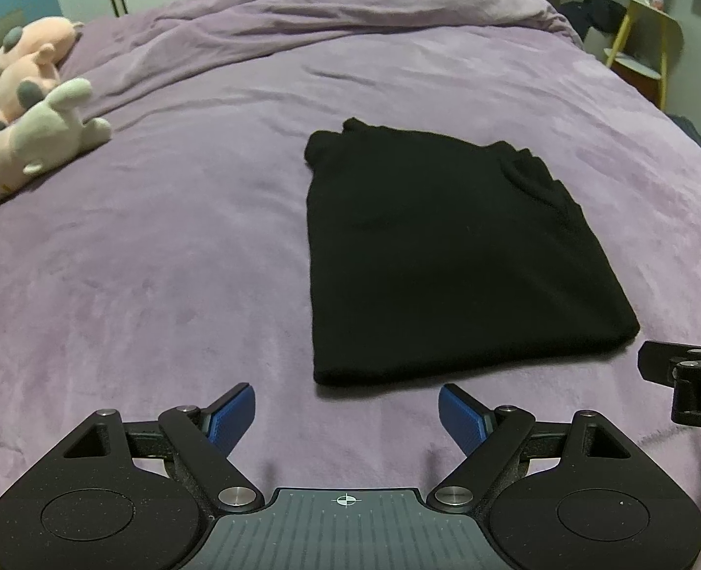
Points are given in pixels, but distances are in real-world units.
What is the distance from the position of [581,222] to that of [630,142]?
0.276m

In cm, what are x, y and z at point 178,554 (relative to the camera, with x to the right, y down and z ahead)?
(-2.7, 4.1, 4.1)

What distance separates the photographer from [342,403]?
8.15 inches

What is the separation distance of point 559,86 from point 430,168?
39.5 cm

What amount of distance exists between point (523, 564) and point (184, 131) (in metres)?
0.577

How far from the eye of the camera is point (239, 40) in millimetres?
654

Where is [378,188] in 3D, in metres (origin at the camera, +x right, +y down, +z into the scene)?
(0.022, -0.076, 0.280)

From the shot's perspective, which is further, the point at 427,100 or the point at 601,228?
the point at 427,100

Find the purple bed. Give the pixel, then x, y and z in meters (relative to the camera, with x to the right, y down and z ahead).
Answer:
(148, 271), at (-0.181, -0.014, 0.295)

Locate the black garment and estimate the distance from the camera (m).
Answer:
(447, 252), 0.231 m

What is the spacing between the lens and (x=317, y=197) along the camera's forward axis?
28.8 cm

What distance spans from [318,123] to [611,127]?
0.405m

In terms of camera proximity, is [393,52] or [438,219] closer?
[438,219]

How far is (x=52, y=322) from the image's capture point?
26.9cm

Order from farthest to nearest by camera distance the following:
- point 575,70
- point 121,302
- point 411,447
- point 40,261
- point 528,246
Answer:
point 575,70
point 40,261
point 121,302
point 528,246
point 411,447

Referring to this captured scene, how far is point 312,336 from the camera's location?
21.8cm

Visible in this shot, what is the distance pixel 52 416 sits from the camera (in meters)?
0.208

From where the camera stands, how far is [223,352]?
23.8cm

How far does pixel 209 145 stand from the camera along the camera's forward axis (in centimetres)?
43.0
